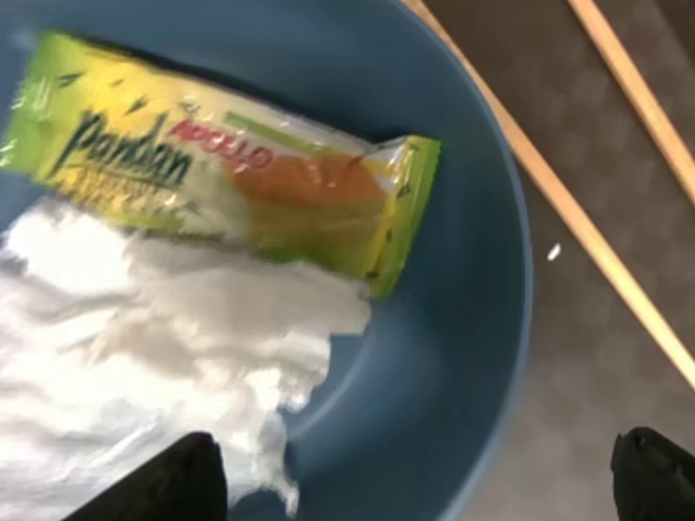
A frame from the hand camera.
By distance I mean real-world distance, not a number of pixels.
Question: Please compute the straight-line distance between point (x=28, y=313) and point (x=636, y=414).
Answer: They're about 195 mm apart.

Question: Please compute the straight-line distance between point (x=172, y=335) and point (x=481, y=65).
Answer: They're about 138 mm apart.

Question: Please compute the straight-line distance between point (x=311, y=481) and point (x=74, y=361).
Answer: They're about 80 mm apart.

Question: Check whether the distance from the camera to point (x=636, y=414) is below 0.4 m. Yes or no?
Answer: yes

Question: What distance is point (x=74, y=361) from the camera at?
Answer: It's 186 mm away.

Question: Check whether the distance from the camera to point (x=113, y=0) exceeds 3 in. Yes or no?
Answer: yes

